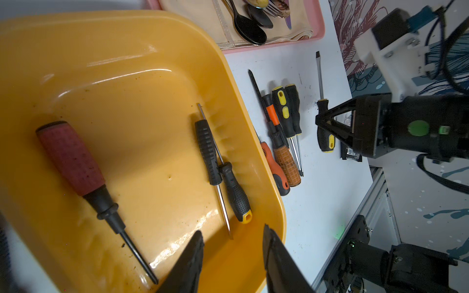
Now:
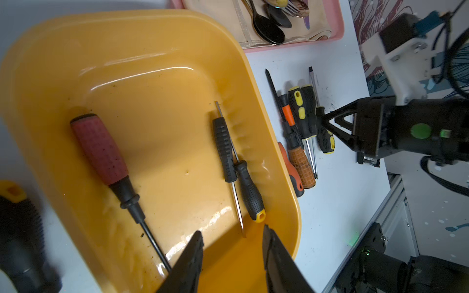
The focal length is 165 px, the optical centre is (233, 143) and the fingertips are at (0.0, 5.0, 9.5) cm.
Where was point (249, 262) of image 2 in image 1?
[237, 264]
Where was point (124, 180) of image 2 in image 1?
[100, 189]
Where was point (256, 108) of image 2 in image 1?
[238, 109]
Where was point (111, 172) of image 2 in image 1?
[85, 182]
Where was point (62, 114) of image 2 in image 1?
[26, 123]
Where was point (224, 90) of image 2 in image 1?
[205, 92]
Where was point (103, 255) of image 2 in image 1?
[75, 272]
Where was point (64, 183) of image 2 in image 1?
[27, 199]
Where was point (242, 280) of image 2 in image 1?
[230, 283]
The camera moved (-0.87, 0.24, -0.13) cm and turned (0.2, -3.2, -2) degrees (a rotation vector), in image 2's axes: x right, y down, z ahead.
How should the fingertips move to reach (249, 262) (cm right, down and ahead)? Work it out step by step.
Same point in image 1: (237, 264)
Lens distortion: small
With the camera's turn undone = (237, 264) rotated by (-0.2, 3.2, 2) degrees = (242, 265)
Disparity in x = 242 - 249 = -7 px, too small to triangulate
Depth ~ 18.6 cm
Right of the camera ~ 1.9 cm
Down from the camera ~ 12.6 cm
Offset = (right, down, depth) - fingertips = (1.9, 12.6, 18.6) - (0.0, 5.0, 9.5) = (1.9, 7.6, 9.1) cm
Between the fingers? no
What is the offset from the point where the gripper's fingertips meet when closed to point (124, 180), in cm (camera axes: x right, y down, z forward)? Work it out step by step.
Same point in image 1: (100, 189)
Lens distortion: small
With the camera's turn undone = (100, 189) rotated by (-0.2, 3.2, 2) degrees = (113, 183)
Disparity in x = 113 - 124 = -11 px
Pixels from centre = 113 - 233 = -120 px
Depth = (focal length * move right - pixels from centre * move ahead) / disparity = (165 * (-0.87) - (-120) * (-0.13)) / (-11) = (-143.55 - 15.6) / (-11) = -159.15 / (-11) = 14.5 cm
Right of the camera ~ -9.6 cm
Down from the camera ~ 3.0 cm
Offset = (right, down, depth) - fingertips = (-9.6, 3.0, 14.5) - (0.0, 5.0, 9.5) = (-9.6, -2.0, 5.0) cm
Between the fingers? no
